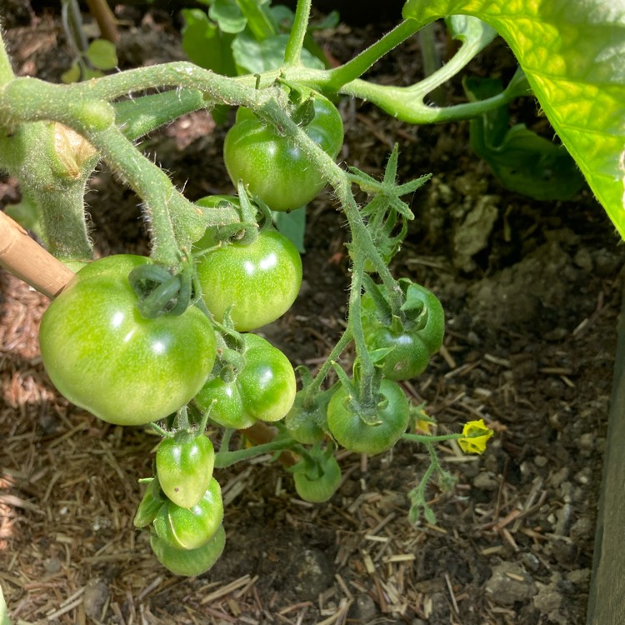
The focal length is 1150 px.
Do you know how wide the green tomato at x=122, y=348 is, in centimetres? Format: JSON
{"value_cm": 5.4}
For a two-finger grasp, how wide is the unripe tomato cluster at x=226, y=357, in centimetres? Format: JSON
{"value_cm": 13.1}
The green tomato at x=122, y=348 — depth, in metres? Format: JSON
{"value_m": 0.359}
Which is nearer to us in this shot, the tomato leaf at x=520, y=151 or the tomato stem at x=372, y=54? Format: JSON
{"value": "tomato stem"}
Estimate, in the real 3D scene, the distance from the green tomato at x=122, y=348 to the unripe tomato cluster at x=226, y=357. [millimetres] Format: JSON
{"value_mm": 63}
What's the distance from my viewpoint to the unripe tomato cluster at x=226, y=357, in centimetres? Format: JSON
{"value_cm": 41.5}
